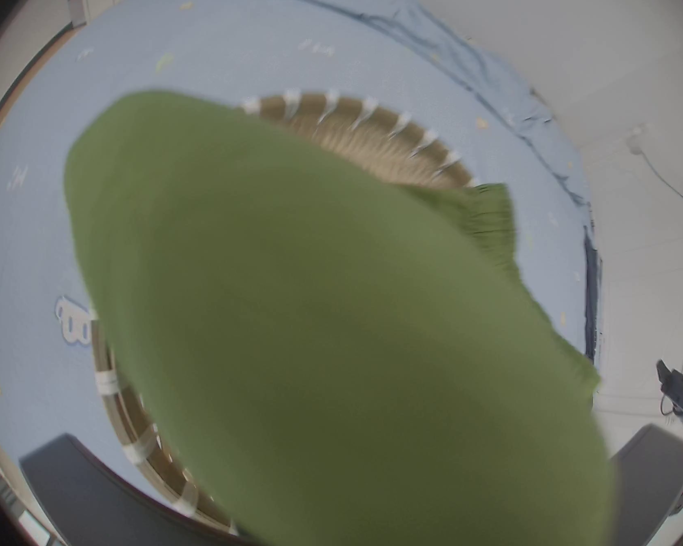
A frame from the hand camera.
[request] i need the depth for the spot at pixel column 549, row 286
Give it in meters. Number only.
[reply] 0.306
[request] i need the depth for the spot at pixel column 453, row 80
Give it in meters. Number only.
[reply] 0.313
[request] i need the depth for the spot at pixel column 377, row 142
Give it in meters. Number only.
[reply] 0.136
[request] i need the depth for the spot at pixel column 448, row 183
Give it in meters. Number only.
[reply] 0.153
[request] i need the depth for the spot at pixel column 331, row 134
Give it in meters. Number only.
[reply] 0.126
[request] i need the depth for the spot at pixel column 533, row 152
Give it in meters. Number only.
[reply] 0.406
